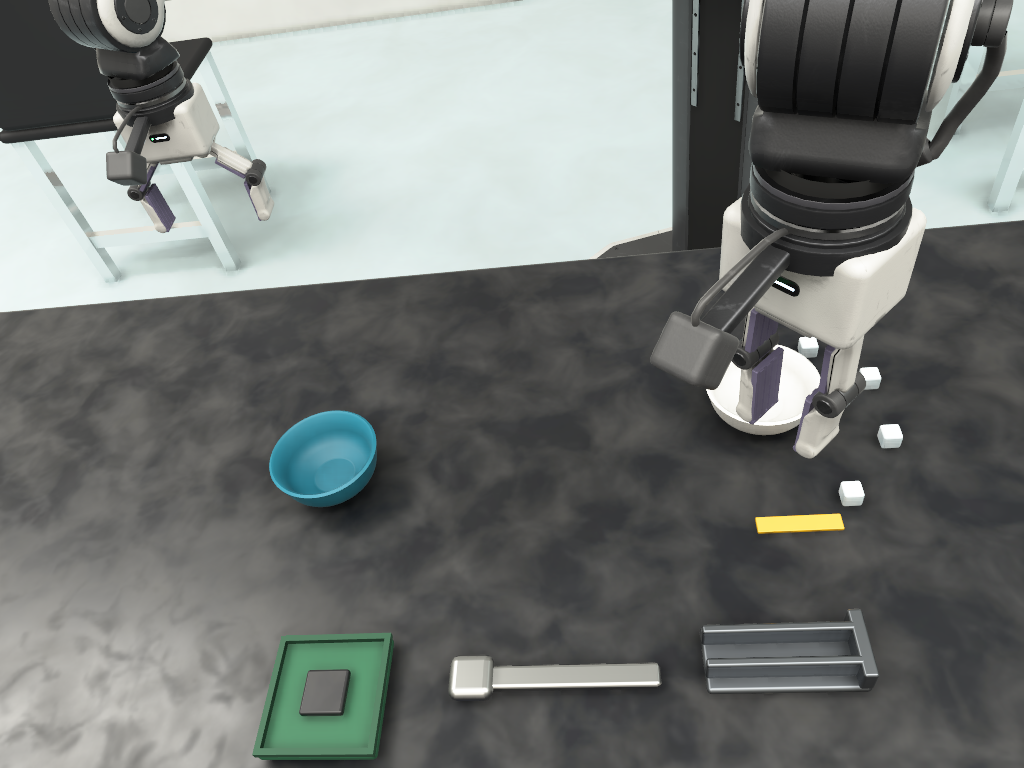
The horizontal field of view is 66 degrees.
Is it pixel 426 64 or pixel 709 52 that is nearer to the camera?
pixel 709 52

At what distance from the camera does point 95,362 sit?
0.81 metres

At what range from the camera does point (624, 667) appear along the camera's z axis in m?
0.51

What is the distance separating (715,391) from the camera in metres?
0.64

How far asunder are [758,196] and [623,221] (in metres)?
1.90

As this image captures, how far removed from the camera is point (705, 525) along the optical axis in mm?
584

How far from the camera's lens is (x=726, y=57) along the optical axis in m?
1.19

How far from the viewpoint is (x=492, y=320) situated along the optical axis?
76.8 cm

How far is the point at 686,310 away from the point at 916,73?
1.587 feet

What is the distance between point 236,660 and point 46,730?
5.34 inches

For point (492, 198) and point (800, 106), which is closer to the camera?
point (800, 106)

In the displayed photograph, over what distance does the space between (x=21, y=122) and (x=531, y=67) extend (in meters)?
1.66

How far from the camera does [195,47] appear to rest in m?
2.16

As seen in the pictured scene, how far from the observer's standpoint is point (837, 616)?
524mm

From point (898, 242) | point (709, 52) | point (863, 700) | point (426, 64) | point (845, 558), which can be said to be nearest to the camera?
point (898, 242)

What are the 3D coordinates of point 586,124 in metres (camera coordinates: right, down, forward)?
(0.240, -0.836, 2.550)

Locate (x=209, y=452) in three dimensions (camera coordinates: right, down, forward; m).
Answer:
(-0.270, 0.061, 0.706)

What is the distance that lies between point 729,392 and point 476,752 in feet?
1.11

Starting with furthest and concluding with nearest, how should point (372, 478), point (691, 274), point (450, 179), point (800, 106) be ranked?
point (450, 179) > point (691, 274) > point (372, 478) > point (800, 106)

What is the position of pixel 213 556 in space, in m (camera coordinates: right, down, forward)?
(-0.238, 0.137, 0.630)

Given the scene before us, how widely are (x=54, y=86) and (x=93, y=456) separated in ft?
5.05

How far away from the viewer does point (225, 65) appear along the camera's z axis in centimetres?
327.8
